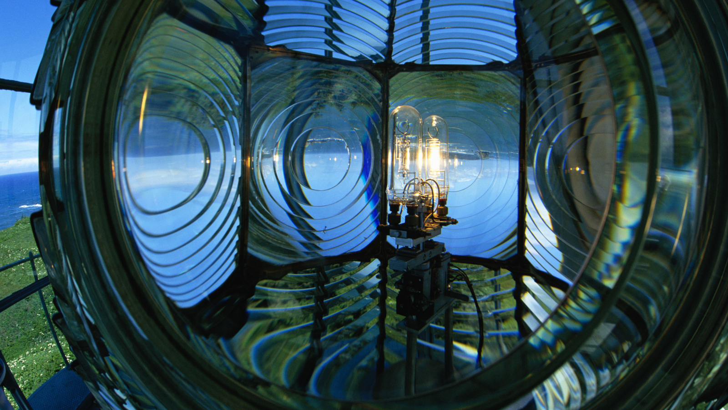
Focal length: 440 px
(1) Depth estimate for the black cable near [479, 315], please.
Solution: Depth: 83.6 centimetres.
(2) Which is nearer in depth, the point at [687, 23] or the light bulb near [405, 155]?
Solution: The point at [687, 23], by the look of it.
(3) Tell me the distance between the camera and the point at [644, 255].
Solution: Approximately 31.3 centimetres.
